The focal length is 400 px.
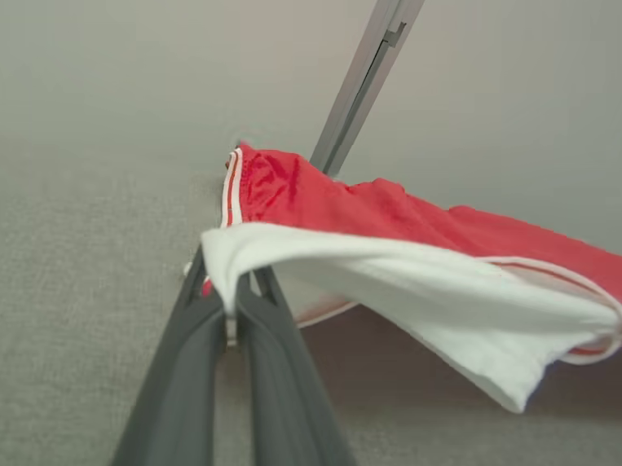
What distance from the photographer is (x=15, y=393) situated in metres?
0.148

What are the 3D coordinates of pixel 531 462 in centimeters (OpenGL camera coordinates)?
(10.9, -11.5, -22.2)

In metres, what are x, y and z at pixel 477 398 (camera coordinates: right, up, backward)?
(0.090, -0.092, -0.241)

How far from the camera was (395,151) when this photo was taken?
2.361 ft

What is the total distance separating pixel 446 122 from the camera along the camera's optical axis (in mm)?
700

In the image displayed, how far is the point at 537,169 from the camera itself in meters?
0.779

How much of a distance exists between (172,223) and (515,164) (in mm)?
678

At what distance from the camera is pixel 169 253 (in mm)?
247

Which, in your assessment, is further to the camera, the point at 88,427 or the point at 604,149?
the point at 604,149

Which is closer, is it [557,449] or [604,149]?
[557,449]

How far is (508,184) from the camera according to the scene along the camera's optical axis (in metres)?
0.790

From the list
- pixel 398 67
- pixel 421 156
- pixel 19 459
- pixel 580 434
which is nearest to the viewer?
pixel 19 459

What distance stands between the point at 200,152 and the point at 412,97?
35.0 cm

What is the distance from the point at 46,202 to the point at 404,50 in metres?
0.548

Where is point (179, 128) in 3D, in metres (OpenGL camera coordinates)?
(-0.208, 0.167, -0.610)

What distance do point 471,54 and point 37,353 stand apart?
2.226 ft

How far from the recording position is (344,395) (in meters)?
0.209

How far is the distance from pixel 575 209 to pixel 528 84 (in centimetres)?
29.5

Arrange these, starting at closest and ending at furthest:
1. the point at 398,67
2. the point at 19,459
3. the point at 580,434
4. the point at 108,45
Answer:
1. the point at 19,459
2. the point at 580,434
3. the point at 108,45
4. the point at 398,67

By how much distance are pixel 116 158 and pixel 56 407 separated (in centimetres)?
23.1

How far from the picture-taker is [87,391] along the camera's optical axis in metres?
0.160

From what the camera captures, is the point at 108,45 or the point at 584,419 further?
the point at 108,45

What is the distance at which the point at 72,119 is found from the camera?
1.886 ft
